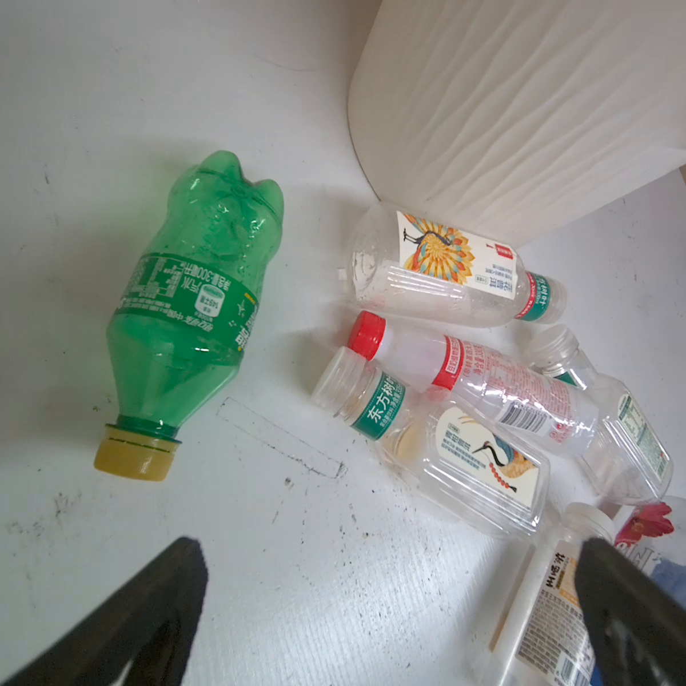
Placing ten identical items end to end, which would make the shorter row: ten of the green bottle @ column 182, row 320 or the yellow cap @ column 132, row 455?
the yellow cap
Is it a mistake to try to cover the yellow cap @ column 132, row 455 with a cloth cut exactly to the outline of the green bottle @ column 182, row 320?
no
